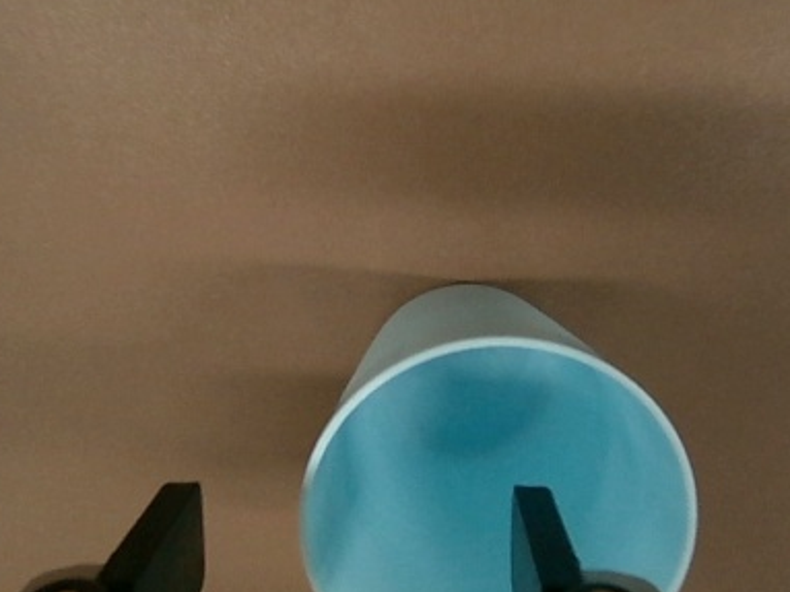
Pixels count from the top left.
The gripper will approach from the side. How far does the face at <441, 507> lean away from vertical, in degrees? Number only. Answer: 6
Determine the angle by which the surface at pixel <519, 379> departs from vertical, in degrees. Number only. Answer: 83
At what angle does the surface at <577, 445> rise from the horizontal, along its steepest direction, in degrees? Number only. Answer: 82
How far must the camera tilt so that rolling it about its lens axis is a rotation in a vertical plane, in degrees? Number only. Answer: 76
